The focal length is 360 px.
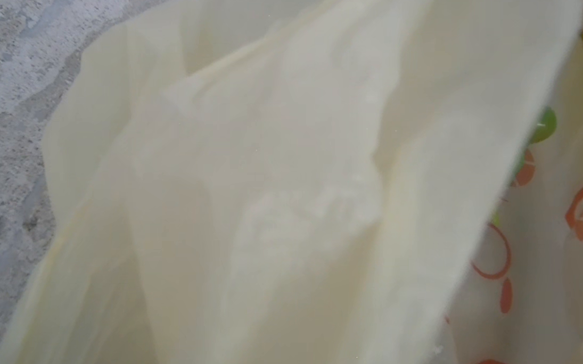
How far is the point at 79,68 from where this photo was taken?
149 mm

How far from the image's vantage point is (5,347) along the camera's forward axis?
0.11m

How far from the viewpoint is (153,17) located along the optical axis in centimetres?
17.6

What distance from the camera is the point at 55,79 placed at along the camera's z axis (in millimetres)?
142

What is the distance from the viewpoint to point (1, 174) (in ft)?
0.40

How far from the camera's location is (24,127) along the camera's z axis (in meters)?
0.13
